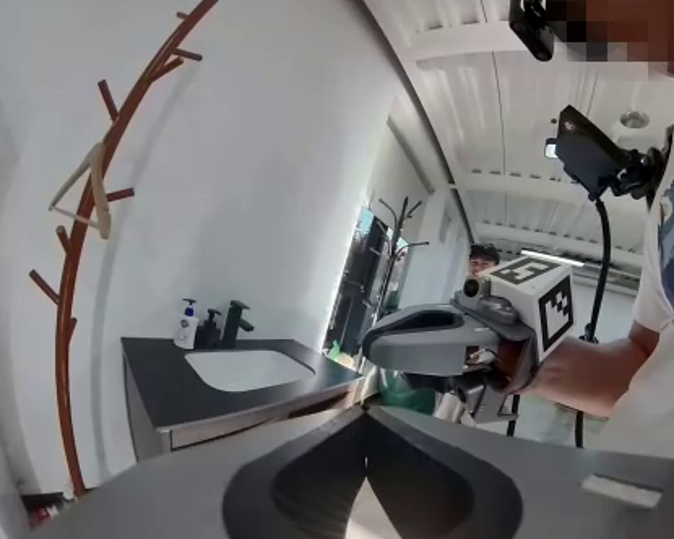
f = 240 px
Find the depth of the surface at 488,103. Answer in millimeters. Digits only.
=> 1594
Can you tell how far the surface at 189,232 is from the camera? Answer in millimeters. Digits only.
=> 809
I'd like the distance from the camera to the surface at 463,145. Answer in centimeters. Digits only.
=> 223
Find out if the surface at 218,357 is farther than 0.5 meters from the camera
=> Yes
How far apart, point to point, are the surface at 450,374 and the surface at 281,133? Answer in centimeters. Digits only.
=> 113
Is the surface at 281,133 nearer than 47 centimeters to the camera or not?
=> No
